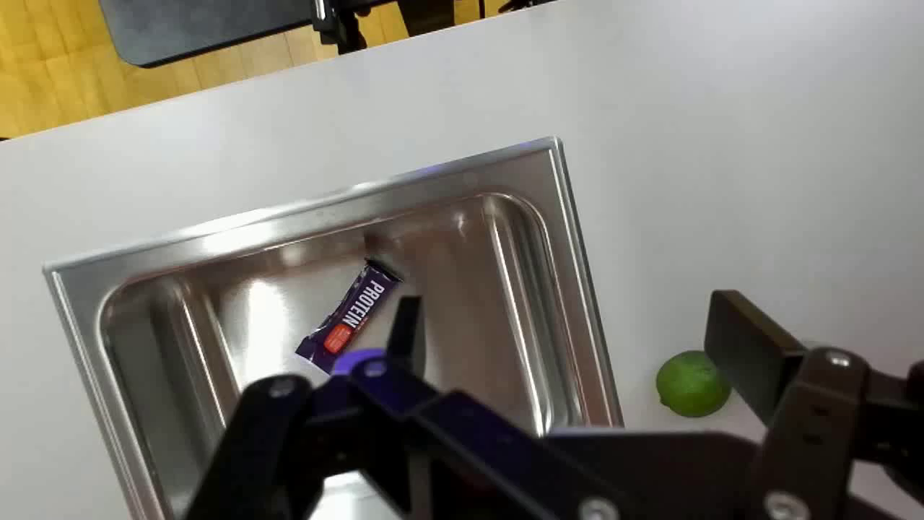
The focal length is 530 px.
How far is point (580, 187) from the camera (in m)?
0.55
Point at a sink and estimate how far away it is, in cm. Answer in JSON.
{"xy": [310, 218], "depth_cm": 46.0}
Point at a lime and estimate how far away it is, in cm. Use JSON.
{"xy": [685, 386], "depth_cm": 55.0}
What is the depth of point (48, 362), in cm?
57.7
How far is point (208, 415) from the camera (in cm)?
56.5
